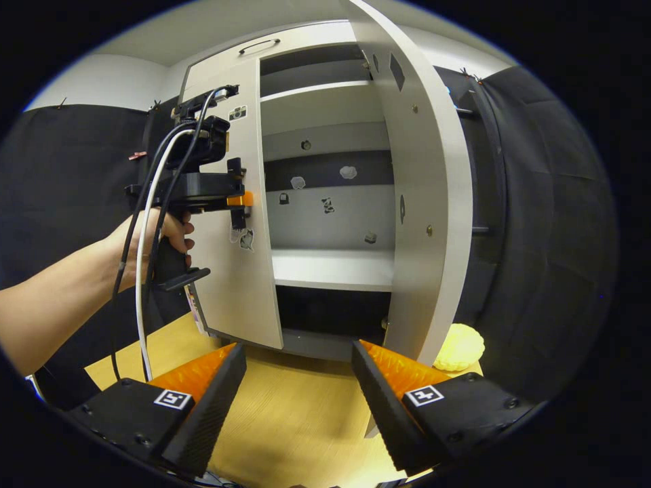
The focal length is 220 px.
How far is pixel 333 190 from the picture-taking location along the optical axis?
572 millimetres

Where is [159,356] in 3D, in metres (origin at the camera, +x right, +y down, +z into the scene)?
(-0.507, 0.406, 0.444)

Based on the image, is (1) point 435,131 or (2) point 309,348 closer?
(1) point 435,131

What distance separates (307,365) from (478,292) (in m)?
0.666

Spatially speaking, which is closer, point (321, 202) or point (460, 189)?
point (460, 189)

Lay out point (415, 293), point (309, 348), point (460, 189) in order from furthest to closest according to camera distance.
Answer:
point (309, 348)
point (415, 293)
point (460, 189)

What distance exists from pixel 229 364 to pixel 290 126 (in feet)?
2.054

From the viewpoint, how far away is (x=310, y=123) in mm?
519

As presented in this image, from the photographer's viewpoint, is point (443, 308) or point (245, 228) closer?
point (443, 308)

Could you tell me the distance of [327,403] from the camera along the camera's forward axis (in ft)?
1.186

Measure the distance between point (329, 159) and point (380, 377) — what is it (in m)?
0.575

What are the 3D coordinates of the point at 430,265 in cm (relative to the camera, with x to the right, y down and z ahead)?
(7.0, 1.5, 13.1)

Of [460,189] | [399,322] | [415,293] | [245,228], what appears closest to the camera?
[460,189]

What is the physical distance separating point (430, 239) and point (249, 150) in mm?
288

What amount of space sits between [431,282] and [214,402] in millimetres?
145

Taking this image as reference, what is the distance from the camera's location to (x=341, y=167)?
553mm

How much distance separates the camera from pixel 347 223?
1.921ft

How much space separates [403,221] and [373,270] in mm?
196

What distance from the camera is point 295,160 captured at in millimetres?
576

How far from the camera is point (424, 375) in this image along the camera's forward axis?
0.087m

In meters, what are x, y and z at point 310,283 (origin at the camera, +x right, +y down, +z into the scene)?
(-0.027, 0.081, 0.386)

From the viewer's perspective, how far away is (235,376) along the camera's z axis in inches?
4.17

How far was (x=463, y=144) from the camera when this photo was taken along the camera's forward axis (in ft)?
0.280
